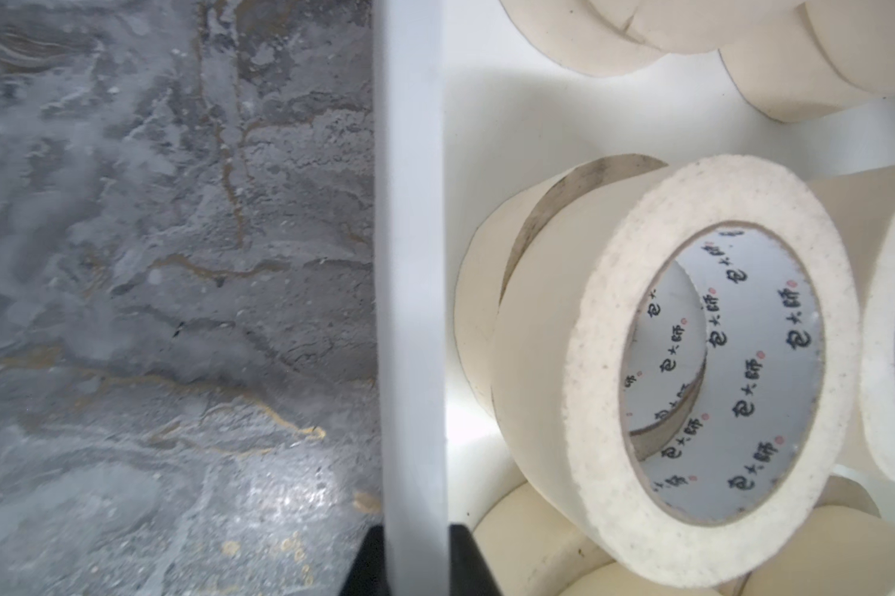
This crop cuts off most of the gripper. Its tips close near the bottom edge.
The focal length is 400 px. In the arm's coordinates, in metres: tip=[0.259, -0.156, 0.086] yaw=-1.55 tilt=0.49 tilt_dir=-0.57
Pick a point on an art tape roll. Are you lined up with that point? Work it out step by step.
Art tape roll: at (693, 513)
Spot straight below the gripper: (420, 550)
Offset right in the picture ≈ 0.076 m
Offset up in the picture ≈ 0.000 m
Picture right, in the arm's axes = (cos(yaw), sin(yaw)) = (cos(-1.55), sin(-1.55)) = (0.021, -1.000)
Picture up, in the arm's axes = (-sin(yaw), cos(yaw)) = (1.000, 0.021)
Move = offset right × picture right + offset up × picture up = 0.076 × (0.021, -1.000) + 0.000 × (1.000, 0.021) = (0.002, -0.076) m
Target = tip + move = (0.259, -0.156) + (0.002, -0.076) = (0.261, -0.232) m
Length of the move = √(0.002² + (-0.076)²) = 0.076 m
Lined up (within 0.02 m)? 0.076 ≥ 0.02, so no
